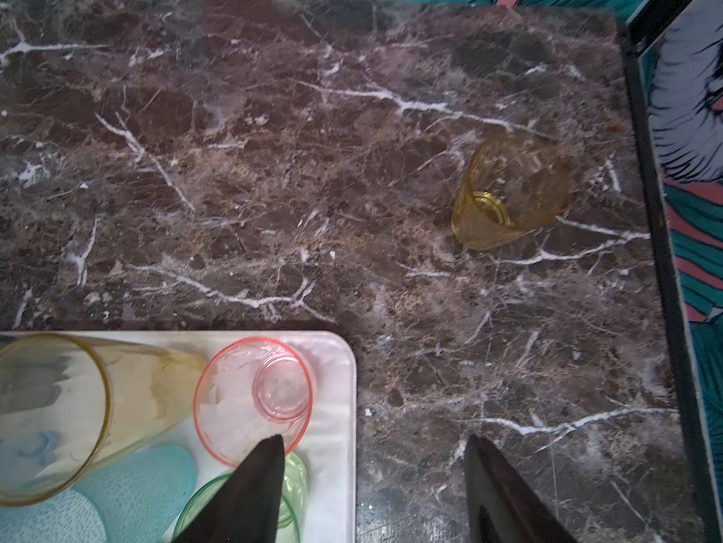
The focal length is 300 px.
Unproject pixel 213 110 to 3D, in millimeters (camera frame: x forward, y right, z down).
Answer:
(375, -176, -179)

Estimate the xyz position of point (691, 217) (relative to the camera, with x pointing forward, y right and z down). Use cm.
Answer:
(36.2, 40.6, -6.2)

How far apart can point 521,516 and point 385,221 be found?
30.1cm

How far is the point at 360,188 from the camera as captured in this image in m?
0.352

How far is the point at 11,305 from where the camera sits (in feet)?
1.081

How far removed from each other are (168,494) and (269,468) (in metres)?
0.229

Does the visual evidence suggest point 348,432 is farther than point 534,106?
No

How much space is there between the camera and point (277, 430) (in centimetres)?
29.4

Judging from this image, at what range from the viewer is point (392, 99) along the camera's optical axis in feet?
1.233

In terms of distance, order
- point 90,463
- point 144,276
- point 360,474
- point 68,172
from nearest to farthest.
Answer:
point 90,463
point 360,474
point 144,276
point 68,172

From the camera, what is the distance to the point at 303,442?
29.2 cm

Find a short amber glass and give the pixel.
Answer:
[509, 193]

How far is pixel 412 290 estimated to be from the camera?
326 millimetres

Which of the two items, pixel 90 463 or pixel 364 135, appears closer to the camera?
pixel 90 463

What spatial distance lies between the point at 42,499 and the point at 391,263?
0.947ft

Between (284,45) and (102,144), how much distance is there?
0.240 metres

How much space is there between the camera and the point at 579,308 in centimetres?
31.9

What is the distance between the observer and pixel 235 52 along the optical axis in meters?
0.392
